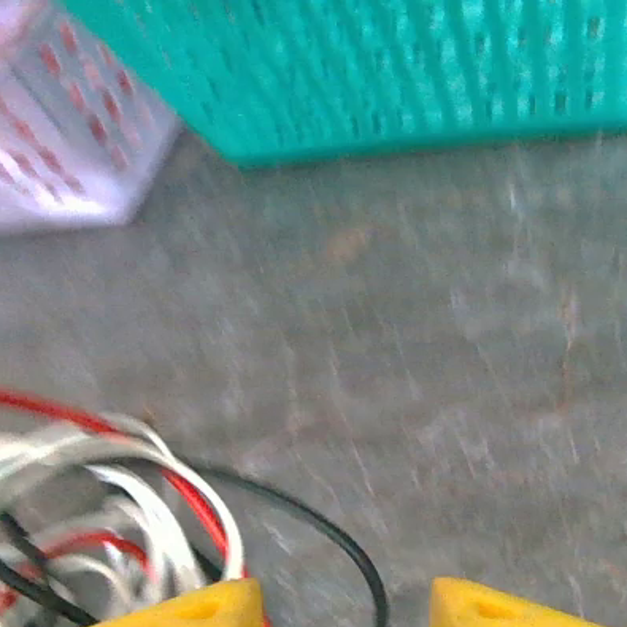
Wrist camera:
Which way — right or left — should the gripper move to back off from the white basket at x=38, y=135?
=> Right
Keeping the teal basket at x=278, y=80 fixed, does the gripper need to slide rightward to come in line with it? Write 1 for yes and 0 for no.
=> 0
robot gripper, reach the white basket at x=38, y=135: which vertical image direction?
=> Up
